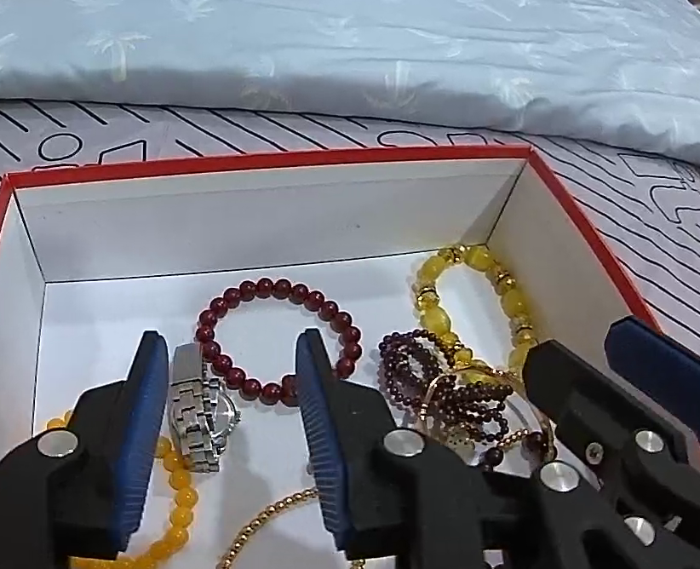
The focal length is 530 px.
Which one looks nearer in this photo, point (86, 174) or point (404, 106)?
point (86, 174)

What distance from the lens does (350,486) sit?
78 millimetres

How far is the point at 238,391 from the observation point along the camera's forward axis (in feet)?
0.649

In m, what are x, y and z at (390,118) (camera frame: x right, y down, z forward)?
(0.029, -0.106, 0.328)

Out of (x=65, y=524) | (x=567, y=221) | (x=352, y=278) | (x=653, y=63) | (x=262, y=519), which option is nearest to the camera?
(x=65, y=524)

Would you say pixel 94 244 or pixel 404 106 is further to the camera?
pixel 404 106

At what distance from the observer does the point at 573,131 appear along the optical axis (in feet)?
1.170

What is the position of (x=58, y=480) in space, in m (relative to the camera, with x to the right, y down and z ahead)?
(-0.041, 0.031, 0.066)

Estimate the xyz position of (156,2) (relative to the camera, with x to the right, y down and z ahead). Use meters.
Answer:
(-0.136, -0.206, 0.324)

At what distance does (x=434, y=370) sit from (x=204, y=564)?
11.5 cm

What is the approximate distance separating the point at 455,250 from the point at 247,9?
233mm

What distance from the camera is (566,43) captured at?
16.79 inches

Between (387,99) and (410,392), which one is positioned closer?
(410,392)

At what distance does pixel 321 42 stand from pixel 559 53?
0.223 meters

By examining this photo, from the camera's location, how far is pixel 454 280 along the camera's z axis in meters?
0.257

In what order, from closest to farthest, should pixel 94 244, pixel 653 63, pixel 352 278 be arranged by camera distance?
1. pixel 94 244
2. pixel 352 278
3. pixel 653 63

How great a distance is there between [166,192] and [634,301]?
187mm

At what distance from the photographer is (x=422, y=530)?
67 mm

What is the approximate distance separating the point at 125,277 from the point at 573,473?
0.645 ft

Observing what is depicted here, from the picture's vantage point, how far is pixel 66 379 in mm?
183

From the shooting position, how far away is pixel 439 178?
22.7 centimetres

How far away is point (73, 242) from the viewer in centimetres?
19.2

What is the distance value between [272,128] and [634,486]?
27.8 cm
